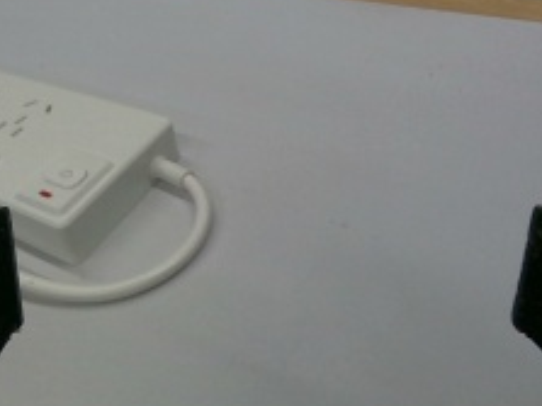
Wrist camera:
What is the depth value of the spot at pixel column 168, row 40 (centimetres)? -> 38.1
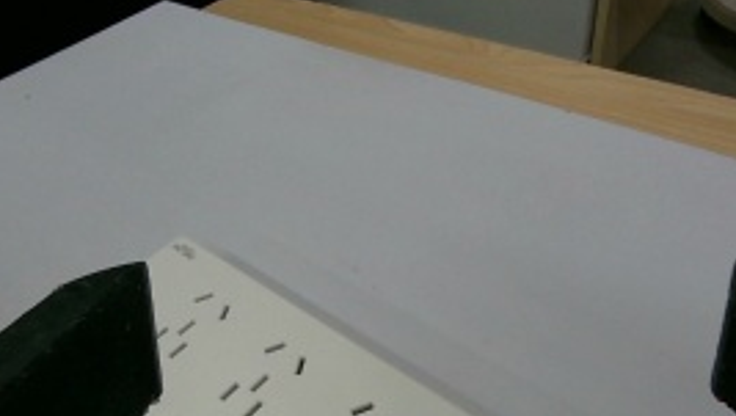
What is the depth value of the spot at pixel column 70, row 89 (centimetres)? -> 46.4
